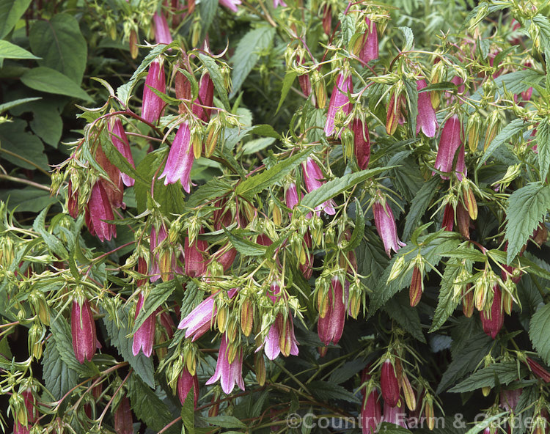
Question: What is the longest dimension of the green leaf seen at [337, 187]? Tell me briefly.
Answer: The physical length of the green leaf seen at [337, 187] comes to roughly 70 millimetres.

